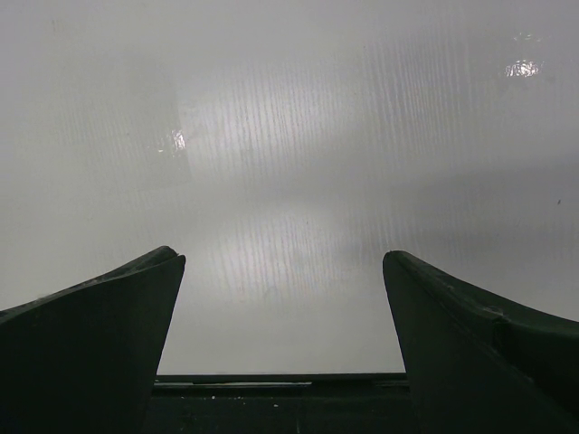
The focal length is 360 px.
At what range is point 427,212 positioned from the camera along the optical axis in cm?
25.5

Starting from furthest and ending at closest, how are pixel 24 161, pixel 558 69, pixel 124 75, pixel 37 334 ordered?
1. pixel 24 161
2. pixel 124 75
3. pixel 558 69
4. pixel 37 334

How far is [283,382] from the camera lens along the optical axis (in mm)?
299

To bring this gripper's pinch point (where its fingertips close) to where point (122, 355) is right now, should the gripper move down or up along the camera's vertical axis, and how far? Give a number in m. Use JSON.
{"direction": "down", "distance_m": 0.020}

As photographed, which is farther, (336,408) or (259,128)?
(336,408)

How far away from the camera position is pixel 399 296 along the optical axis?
5.20 inches

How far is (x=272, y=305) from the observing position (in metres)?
0.290

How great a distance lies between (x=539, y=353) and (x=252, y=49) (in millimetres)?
257

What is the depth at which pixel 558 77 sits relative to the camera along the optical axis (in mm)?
228

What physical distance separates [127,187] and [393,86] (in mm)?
226

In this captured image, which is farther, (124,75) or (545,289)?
(124,75)

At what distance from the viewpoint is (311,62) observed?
0.255 metres

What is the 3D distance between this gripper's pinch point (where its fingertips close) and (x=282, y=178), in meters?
0.131

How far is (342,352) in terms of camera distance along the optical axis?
0.934ft

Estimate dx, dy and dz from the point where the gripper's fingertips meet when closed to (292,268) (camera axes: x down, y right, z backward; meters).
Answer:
(0.025, 0.007, -0.132)

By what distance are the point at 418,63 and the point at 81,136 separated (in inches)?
10.74

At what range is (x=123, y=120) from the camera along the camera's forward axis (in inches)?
11.38

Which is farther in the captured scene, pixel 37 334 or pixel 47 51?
pixel 47 51

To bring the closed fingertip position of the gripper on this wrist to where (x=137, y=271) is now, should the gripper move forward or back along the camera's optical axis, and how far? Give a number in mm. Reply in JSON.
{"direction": "back", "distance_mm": 39}

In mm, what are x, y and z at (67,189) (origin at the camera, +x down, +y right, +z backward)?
(-22, -193, -309)

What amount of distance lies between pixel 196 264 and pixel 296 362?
11.6 centimetres

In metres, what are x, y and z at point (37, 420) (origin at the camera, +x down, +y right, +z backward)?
(0.039, -0.047, -0.067)

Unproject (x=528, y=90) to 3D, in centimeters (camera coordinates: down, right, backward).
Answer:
(-8.2, 16.0, -23.2)

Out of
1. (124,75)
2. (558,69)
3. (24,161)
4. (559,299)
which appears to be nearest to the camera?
(558,69)

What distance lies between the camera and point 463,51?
0.236 metres

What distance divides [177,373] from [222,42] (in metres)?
0.282

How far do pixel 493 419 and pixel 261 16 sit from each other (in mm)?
269
